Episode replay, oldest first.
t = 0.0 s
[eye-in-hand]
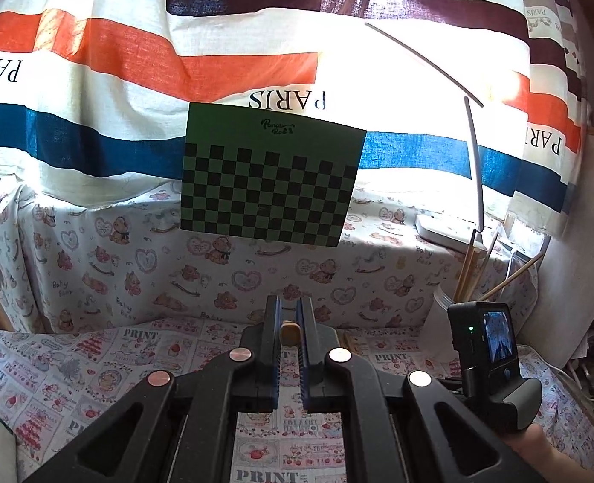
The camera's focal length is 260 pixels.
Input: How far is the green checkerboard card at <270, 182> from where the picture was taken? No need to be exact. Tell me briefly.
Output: Around 25 centimeters.
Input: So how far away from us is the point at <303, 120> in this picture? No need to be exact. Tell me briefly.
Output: 23 centimeters or so.
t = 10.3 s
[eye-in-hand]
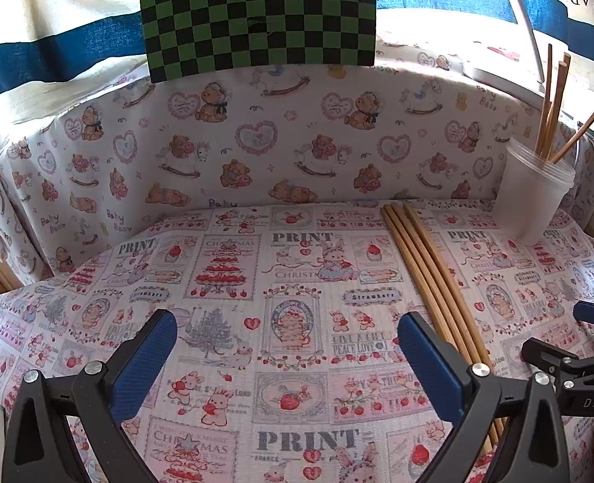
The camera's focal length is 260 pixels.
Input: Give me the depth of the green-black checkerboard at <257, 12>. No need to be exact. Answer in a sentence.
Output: I'd say 13 centimeters.
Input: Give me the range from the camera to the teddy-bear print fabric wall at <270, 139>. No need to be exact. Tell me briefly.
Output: Roughly 22 centimeters from the viewpoint.
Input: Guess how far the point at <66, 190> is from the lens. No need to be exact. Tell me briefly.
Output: Estimated at 22 centimeters.
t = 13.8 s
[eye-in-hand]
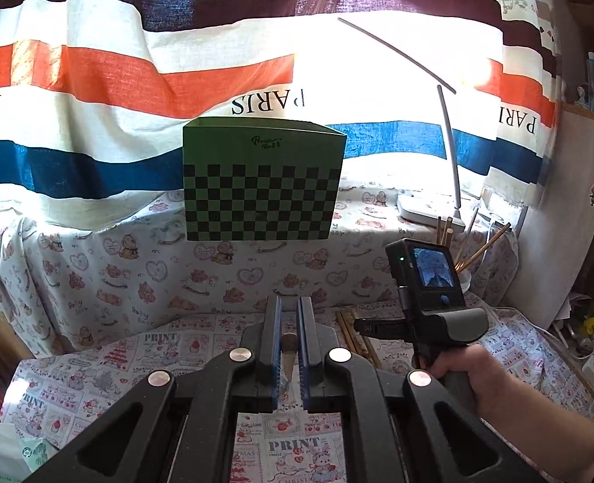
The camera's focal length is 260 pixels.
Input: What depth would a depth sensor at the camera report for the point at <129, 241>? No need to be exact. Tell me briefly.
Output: Maybe 29 centimeters.
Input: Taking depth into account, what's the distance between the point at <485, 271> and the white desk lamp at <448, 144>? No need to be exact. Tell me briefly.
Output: 32 centimeters or so.
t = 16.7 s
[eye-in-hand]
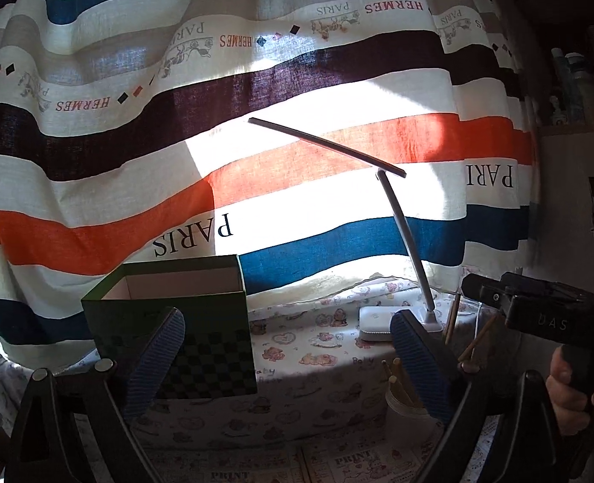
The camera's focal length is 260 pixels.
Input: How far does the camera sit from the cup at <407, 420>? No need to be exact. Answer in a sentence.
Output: The camera is 26 centimeters from the cup at <407, 420>.
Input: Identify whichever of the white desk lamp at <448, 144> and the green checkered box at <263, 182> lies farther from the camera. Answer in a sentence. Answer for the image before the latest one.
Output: I'd go with the white desk lamp.
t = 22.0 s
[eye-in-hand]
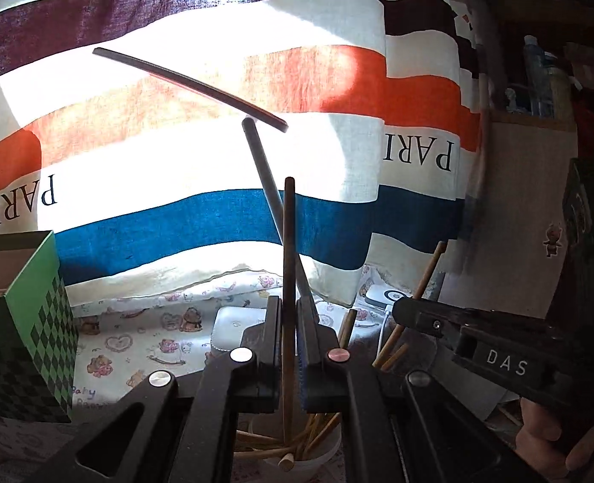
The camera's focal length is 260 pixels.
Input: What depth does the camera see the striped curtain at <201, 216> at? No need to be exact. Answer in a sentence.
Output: It's 28 centimeters away.
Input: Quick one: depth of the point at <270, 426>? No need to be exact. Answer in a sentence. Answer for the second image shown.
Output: Its depth is about 12 centimeters.
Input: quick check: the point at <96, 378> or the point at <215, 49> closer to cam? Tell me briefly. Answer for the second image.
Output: the point at <96, 378>
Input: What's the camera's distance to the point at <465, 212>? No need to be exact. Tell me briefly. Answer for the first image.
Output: Depth: 47 centimeters.
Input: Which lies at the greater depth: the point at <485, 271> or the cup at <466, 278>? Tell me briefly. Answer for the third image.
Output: The point at <485, 271>, by depth.
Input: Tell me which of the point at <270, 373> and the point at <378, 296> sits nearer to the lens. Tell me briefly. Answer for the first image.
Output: Should be the point at <270, 373>.
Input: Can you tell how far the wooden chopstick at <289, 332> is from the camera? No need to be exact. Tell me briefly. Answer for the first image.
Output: Roughly 11 centimeters from the viewpoint.
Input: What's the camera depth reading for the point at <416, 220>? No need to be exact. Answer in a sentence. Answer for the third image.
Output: The depth is 42 centimeters.
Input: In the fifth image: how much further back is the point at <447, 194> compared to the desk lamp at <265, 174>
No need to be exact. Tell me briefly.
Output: Close to 4 centimeters.
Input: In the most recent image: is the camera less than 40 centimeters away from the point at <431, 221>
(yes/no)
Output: yes
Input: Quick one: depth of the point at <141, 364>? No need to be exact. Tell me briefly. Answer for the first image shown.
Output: Roughly 25 centimeters.
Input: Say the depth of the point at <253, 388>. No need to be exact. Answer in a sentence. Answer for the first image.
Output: I'd say 7 centimeters.
